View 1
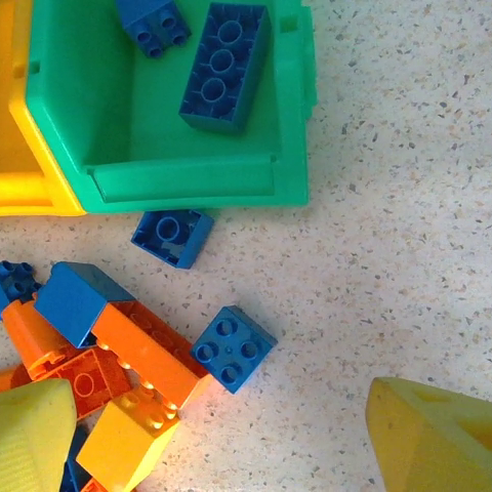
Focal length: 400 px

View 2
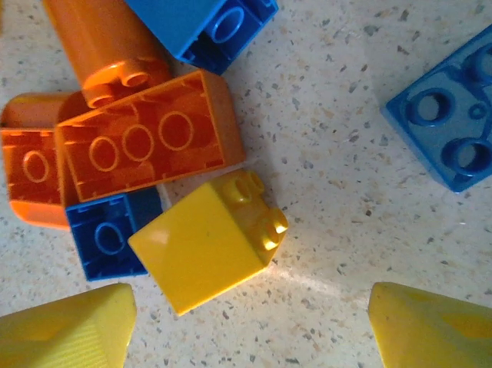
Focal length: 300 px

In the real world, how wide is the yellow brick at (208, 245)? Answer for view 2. approximately 3.1 cm
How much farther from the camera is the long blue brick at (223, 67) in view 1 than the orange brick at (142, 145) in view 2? 10.7 cm
